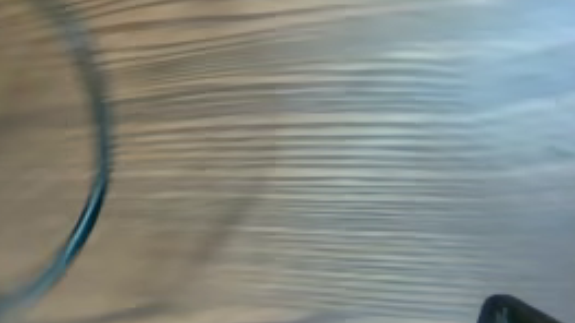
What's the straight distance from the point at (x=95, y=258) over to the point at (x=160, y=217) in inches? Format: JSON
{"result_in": 1.7}

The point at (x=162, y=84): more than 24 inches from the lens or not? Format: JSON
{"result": false}

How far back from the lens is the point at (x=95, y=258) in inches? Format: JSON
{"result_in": 13.0}

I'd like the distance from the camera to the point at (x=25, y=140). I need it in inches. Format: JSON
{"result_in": 13.5}

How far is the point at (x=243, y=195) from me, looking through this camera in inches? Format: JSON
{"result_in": 11.8}

